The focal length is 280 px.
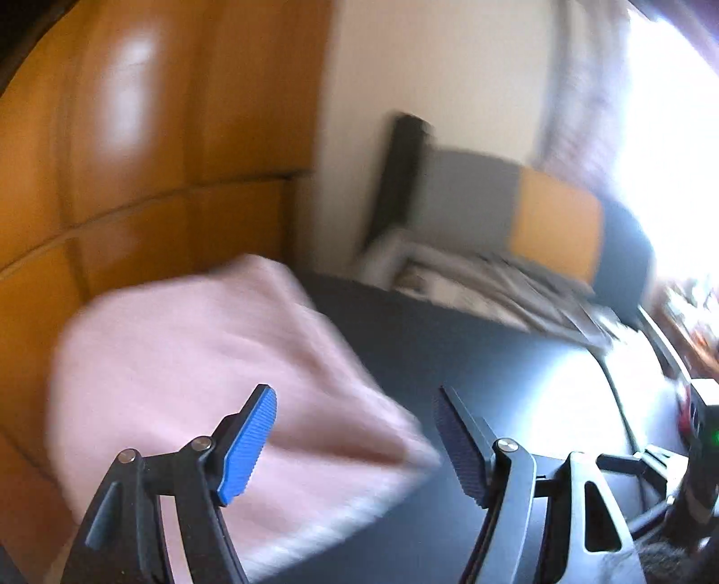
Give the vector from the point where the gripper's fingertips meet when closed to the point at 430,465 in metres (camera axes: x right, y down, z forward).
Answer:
(0.083, 0.134, 0.130)

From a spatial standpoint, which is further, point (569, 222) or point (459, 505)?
point (569, 222)

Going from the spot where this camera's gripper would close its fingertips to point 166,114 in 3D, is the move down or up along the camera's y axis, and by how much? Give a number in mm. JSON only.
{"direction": "up", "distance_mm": 485}

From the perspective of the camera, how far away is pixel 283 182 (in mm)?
923

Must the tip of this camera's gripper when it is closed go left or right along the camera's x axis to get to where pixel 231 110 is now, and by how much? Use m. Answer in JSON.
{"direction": "left", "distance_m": 0.347}

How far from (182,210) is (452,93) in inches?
42.32

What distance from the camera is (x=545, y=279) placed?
80.8cm

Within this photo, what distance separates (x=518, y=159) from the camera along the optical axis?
85.0cm

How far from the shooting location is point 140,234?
0.474 metres

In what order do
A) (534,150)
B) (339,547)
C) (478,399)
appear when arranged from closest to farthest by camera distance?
1. (339,547)
2. (478,399)
3. (534,150)

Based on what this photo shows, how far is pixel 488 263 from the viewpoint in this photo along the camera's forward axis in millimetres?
852

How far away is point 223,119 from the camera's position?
56.9 cm

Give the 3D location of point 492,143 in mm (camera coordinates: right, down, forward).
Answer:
(556, -667, 866)

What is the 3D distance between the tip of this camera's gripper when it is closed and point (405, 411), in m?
0.227

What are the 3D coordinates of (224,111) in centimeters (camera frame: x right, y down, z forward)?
(-35.8, -55.2, 56.1)

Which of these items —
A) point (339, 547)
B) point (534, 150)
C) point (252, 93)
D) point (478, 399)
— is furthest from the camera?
point (534, 150)

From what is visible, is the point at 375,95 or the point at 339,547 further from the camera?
the point at 375,95

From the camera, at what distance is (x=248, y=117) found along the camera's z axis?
25.56 inches

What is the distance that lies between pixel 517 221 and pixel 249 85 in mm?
988

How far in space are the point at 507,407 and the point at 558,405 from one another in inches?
4.06

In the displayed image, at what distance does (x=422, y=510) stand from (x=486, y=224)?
89.5 centimetres

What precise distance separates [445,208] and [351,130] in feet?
1.862

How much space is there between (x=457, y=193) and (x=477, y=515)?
92.7 cm

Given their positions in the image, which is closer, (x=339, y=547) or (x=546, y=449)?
(x=339, y=547)

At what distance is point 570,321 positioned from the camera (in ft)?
2.258

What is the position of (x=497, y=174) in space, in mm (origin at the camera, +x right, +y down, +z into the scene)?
(504, -477, 798)

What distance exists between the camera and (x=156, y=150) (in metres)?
0.432
